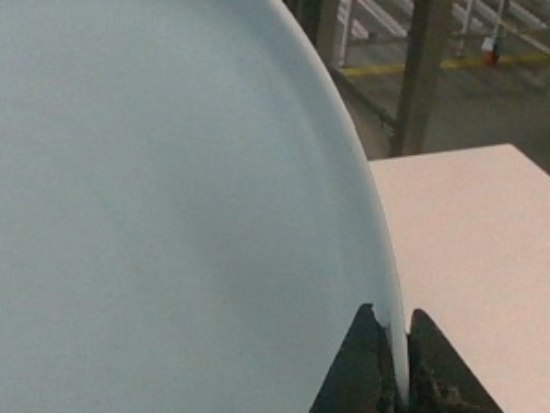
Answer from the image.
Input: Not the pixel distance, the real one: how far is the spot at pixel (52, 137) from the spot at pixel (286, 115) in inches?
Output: approximately 1.9 inches
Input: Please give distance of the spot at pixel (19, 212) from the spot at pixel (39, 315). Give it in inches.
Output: approximately 0.8 inches
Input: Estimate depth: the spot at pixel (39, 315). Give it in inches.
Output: approximately 5.3 inches
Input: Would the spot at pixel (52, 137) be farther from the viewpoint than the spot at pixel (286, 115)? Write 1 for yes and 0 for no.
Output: 1
